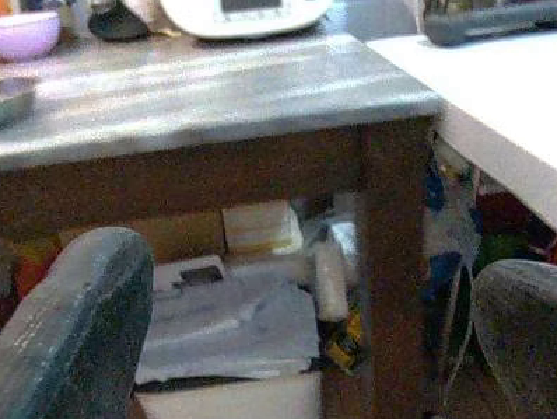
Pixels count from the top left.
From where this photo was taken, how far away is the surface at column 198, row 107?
54.3 cm

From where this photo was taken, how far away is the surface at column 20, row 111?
57.0 cm

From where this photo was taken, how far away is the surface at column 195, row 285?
106.6 cm

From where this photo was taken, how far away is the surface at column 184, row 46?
89.3 cm

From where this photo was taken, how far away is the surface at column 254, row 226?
111.1 cm

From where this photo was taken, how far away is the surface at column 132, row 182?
53.2 cm

